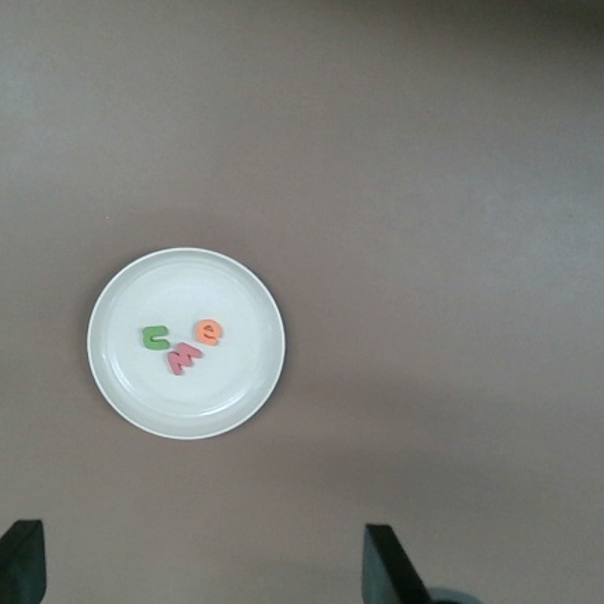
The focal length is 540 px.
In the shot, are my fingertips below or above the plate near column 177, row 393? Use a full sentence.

In the shot, the fingertips are below the plate near column 177, row 393.

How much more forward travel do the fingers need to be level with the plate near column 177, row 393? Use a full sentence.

Along the tool axis, the plate near column 177, row 393 sits beyond the tool tip by 16.2 inches.

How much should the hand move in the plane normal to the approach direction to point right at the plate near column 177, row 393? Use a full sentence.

To center the plate near column 177, row 393 on the tool axis, the gripper moves 2.2 inches to the left and 1.8 inches down.

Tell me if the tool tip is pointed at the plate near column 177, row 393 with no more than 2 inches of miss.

No.

